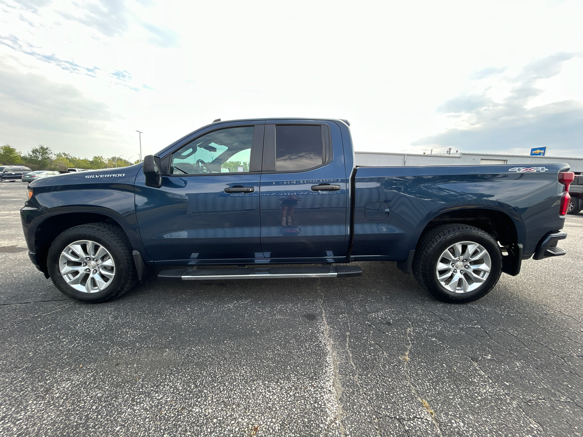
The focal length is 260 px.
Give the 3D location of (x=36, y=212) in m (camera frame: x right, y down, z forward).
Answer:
(-2.70, -0.07, 2.75)

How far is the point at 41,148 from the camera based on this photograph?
62.8 m

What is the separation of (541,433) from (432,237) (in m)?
1.71

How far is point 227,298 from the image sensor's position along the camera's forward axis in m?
2.97

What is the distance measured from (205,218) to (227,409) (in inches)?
67.3

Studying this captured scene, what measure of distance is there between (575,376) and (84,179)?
4616mm

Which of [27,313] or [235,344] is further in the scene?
[27,313]

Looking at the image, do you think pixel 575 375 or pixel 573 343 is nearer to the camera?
pixel 575 375

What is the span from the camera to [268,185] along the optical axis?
2.71 metres

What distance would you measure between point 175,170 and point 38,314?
6.50 ft

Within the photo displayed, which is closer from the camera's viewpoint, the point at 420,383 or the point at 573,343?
the point at 420,383

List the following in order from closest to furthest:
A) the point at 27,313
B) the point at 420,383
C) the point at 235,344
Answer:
the point at 420,383, the point at 235,344, the point at 27,313

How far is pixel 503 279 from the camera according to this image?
360 centimetres

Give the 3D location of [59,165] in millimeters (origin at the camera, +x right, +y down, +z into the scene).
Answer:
(-58587, -13463, 65562)

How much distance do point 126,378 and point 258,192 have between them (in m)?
1.84

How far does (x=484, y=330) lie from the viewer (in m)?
2.39

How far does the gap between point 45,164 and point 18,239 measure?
7720 centimetres

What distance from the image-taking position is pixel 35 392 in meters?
1.70

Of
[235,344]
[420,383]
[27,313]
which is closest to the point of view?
[420,383]

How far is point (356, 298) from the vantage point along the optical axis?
2977mm

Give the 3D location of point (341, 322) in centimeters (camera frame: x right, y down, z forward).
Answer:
(48, 100, 250)

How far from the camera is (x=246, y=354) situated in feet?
6.72

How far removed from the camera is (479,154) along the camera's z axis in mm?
26344
